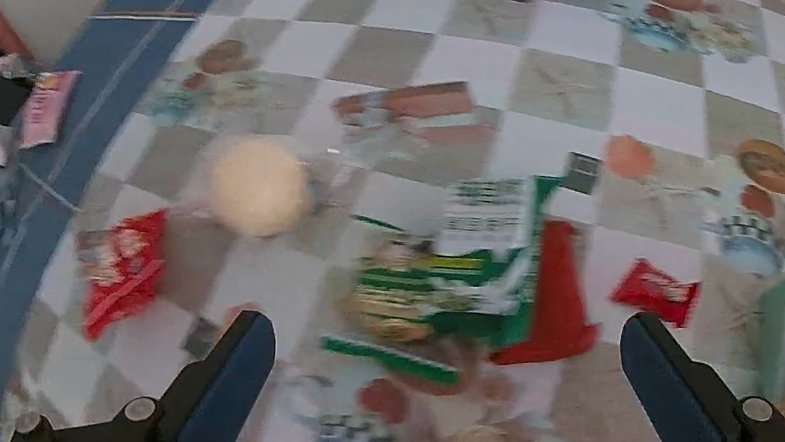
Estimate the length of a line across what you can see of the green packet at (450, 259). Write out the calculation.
Actual size ≈ 7.0 cm
Opposite edges: (436, 333), (466, 181)
Size in pixels = √((466 - 436)² + (333 - 181)²) = 155 px
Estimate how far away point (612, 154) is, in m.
0.255
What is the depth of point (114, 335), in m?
0.229
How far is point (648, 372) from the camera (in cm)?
9.1
